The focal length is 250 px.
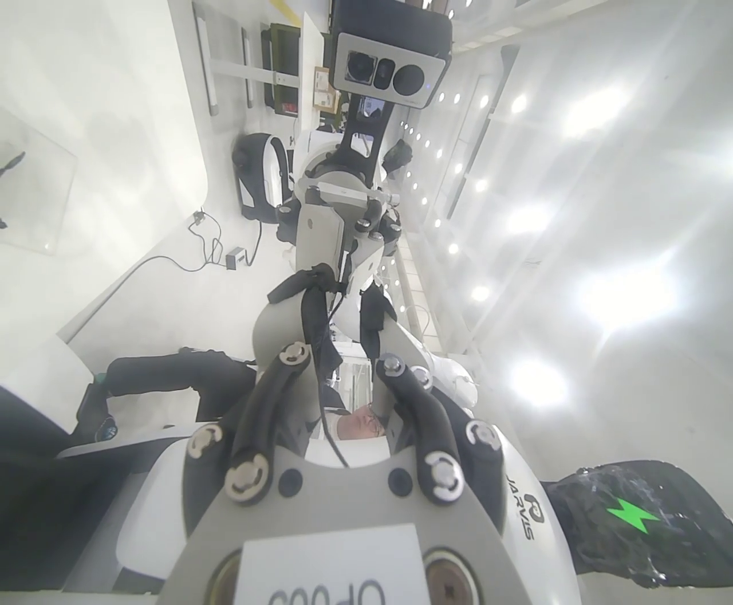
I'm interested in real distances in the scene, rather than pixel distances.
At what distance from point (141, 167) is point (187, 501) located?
17.41 inches

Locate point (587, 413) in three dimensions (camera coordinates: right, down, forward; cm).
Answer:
(292.3, 140.4, 317.3)

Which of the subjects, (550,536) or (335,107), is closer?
(550,536)

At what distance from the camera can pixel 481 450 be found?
0.226 feet

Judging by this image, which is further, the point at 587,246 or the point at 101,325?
the point at 587,246

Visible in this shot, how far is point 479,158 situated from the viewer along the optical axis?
16.960 ft

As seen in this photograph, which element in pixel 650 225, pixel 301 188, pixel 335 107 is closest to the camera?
pixel 301 188

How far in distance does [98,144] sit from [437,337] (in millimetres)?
5668

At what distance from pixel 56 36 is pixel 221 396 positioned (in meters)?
1.000

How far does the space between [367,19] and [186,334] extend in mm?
1944

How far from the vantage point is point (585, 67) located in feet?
11.652

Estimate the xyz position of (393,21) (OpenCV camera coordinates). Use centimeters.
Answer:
(2.1, -14.5, 13.3)

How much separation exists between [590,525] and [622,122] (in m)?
4.828

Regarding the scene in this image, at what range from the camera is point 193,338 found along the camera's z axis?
177.3cm

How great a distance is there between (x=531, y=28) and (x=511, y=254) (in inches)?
150.41

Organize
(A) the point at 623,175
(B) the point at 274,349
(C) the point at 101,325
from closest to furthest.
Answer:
(B) the point at 274,349 → (C) the point at 101,325 → (A) the point at 623,175

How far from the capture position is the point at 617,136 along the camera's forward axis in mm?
3227

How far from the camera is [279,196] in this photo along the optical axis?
7.756 ft

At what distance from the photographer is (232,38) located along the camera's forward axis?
5.843 feet

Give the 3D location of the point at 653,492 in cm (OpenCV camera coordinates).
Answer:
(50.3, 32.1, 42.6)

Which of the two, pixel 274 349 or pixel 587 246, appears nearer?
pixel 274 349

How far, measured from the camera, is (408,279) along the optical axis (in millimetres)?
6227

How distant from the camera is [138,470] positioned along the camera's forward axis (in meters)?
0.550
